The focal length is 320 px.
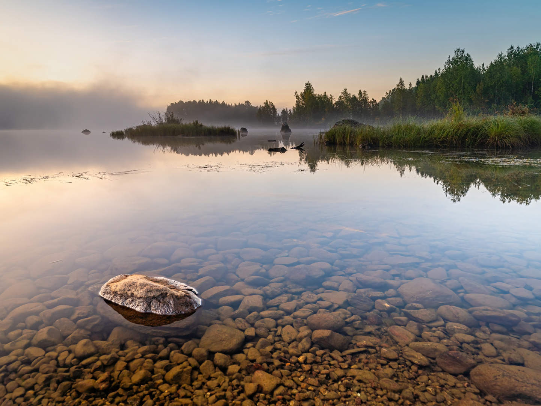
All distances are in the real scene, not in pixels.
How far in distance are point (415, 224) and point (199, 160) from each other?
34.8 ft

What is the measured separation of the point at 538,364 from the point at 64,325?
306cm

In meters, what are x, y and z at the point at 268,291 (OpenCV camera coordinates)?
(-0.02, 0.76, 2.73)

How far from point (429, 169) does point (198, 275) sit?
320 inches

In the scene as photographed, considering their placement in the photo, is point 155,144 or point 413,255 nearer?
point 413,255

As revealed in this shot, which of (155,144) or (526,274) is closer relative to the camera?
(526,274)

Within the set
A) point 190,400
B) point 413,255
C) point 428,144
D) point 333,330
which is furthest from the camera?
point 428,144

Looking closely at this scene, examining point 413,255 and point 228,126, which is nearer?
point 413,255

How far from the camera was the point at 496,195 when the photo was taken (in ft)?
18.8

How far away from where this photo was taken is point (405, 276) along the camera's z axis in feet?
9.56

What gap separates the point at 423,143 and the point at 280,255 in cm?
1526

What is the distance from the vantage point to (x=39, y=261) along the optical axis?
329 centimetres

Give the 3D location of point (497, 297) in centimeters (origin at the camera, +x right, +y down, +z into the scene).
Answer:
(180, 74, 254)

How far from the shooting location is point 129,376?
183 cm

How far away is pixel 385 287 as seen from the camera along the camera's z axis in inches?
108

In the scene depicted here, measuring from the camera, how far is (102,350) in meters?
2.05

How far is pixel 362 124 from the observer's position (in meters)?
22.1

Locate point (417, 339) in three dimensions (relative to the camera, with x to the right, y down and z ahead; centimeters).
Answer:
(96, 89, 211)

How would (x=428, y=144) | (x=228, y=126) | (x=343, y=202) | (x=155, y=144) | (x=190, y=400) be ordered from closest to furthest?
(x=190, y=400) < (x=343, y=202) < (x=428, y=144) < (x=155, y=144) < (x=228, y=126)

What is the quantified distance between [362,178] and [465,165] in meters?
3.65

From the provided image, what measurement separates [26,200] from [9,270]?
3367 mm

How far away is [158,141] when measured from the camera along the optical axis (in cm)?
2782

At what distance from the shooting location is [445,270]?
9.80ft
